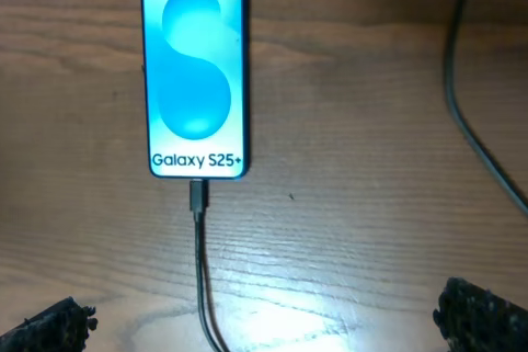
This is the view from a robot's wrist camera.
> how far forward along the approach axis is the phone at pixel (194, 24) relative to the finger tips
18.6 cm.
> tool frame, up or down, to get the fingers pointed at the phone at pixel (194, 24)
Up.
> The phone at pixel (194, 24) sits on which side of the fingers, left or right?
Left.
